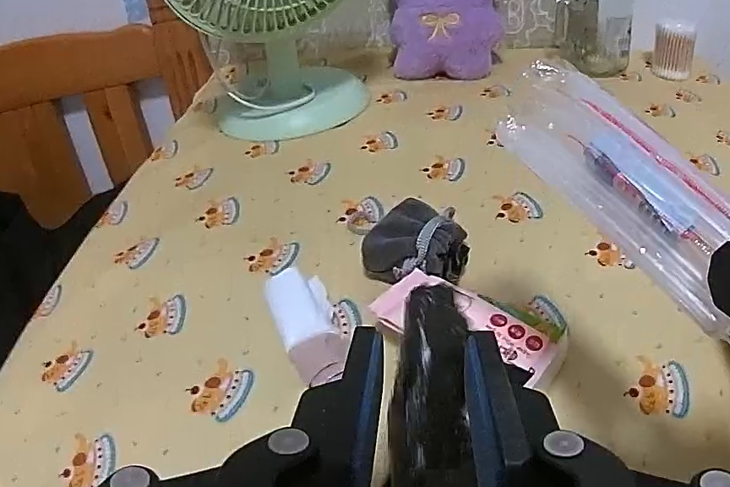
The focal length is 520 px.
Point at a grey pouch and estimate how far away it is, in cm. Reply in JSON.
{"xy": [414, 237], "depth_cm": 30.6}
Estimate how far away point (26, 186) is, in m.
0.765
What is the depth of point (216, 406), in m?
0.249
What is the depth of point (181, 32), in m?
0.639
